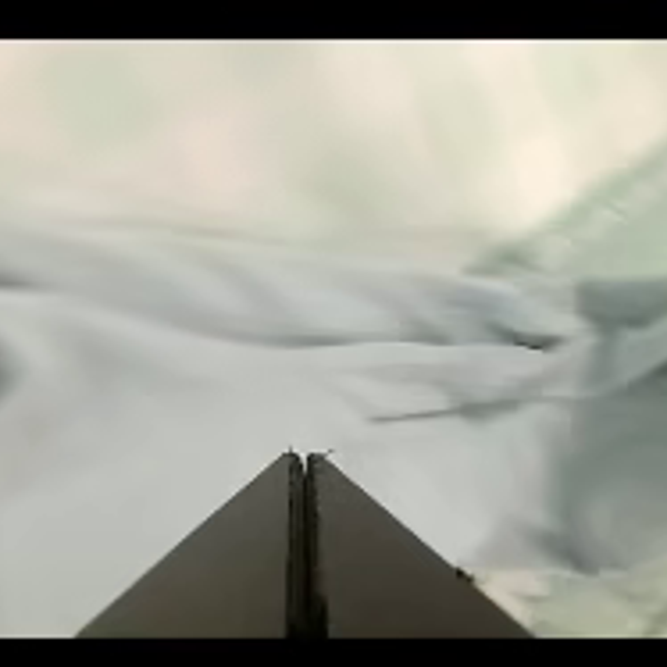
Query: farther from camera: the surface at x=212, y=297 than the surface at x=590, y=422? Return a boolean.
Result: False
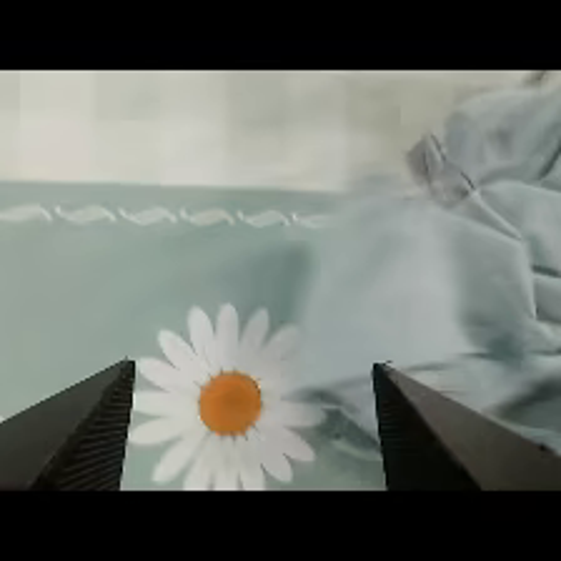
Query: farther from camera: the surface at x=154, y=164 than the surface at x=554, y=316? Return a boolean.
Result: False
